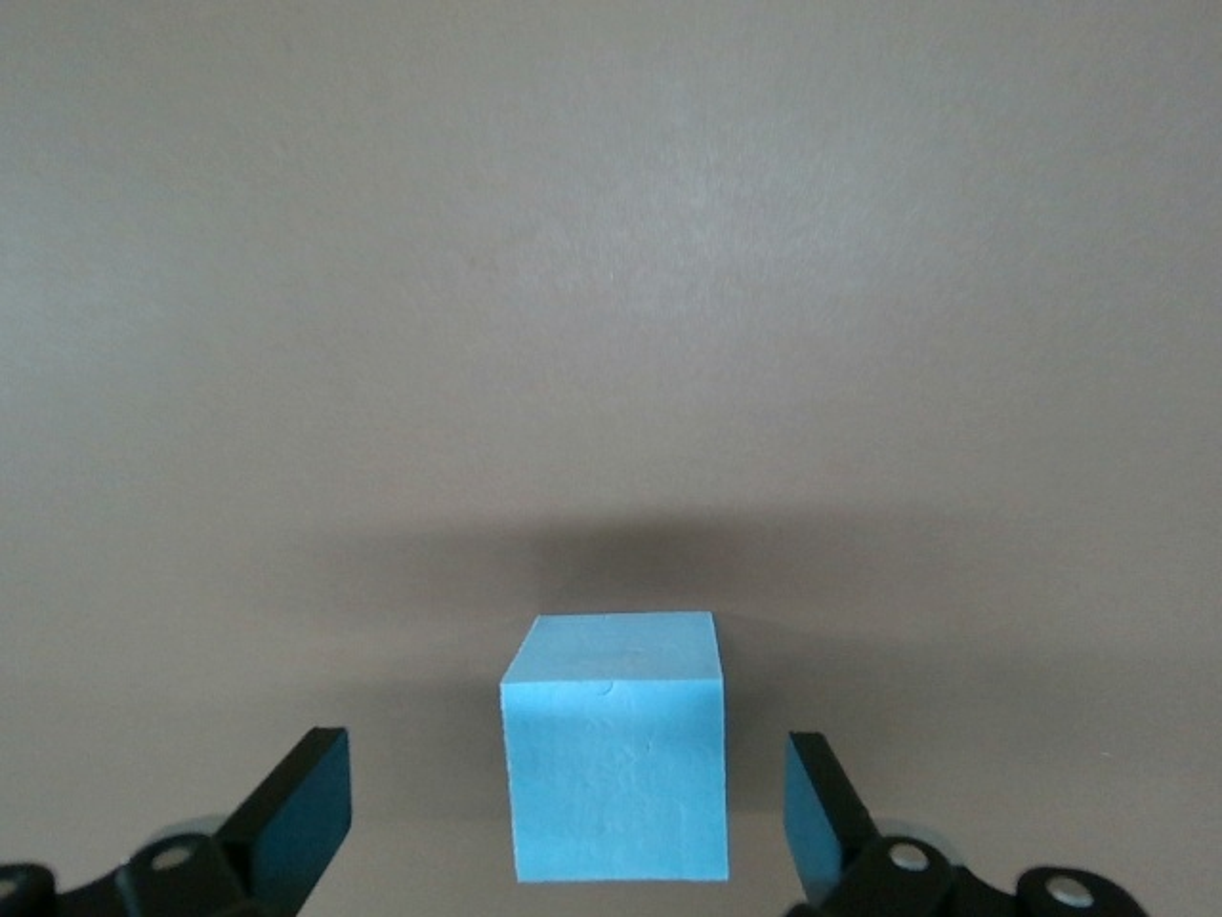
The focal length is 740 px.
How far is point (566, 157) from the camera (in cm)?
23.0
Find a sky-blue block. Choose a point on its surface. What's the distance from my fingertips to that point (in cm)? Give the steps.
Where the fingertips would meet: at (570, 746), depth ~ 16.4 cm
Sky-blue block: at (613, 698), depth ~ 18.1 cm
Ahead = object depth - fingertip depth = 18.1 - 16.4 = 1.7 cm
Right of the fingertips ~ 1.0 cm
Down from the fingertips ~ -0.5 cm
Distance = sqrt(ahead**2 + right**2 + down**2) = sqrt(1.7**2 + 1.0**2 + (-0.5)**2) = 2.0 cm
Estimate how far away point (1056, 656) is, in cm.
24.6
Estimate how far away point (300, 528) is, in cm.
25.6
